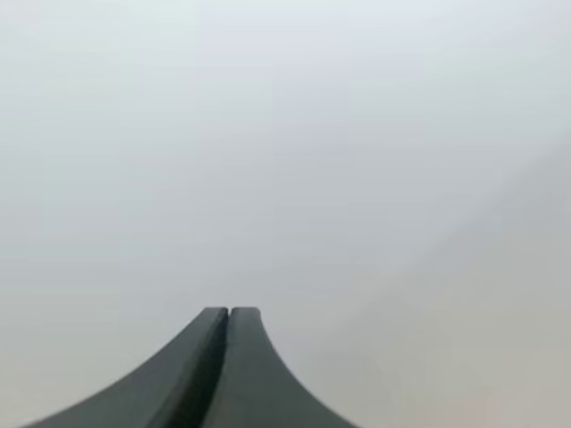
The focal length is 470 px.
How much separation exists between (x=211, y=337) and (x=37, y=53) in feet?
1.49

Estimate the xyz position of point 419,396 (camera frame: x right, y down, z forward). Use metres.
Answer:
(0.151, 0.206, 0.527)

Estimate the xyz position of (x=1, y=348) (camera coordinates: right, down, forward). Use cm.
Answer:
(-30.6, 14.5, 49.5)

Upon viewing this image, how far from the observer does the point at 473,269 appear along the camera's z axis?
0.50 metres

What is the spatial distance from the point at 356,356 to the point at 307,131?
0.826 ft

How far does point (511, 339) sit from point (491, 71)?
0.29 metres

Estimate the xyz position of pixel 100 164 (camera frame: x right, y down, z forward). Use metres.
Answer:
(-0.187, -0.050, 0.467)

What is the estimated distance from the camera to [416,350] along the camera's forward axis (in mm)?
517

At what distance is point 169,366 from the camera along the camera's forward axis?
0.08 m

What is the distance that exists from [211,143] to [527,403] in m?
0.46

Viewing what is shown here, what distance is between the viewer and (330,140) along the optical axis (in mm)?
473

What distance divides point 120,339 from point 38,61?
0.972 feet

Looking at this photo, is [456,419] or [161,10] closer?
[161,10]

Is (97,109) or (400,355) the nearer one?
(97,109)

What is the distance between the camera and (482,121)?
18.74 inches

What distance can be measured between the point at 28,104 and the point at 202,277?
0.24 metres

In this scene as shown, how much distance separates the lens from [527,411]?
0.54 metres

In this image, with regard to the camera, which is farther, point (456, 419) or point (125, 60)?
point (456, 419)

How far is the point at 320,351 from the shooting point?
1.681 ft

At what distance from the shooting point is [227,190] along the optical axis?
47.7cm

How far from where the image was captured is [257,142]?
470 millimetres
